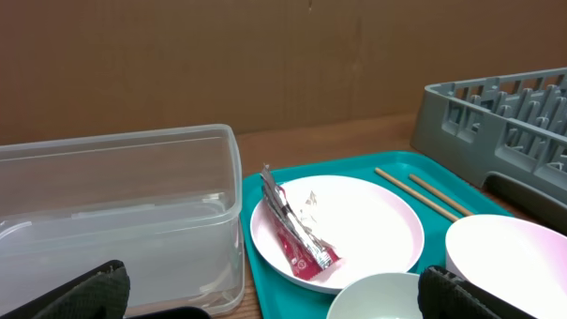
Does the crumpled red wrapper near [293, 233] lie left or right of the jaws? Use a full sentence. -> To grasp the crumpled red wrapper near [293, 233], the jaws have to slide right.
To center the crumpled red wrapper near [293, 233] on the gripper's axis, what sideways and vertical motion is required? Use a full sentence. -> To center the crumpled red wrapper near [293, 233] on the tool axis, the gripper moves 0.7 inches right and 4.6 inches down.
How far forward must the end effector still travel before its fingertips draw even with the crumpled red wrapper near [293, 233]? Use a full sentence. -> For the fingertips to be even with the crumpled red wrapper near [293, 233], the arm must advance 6.9 inches.
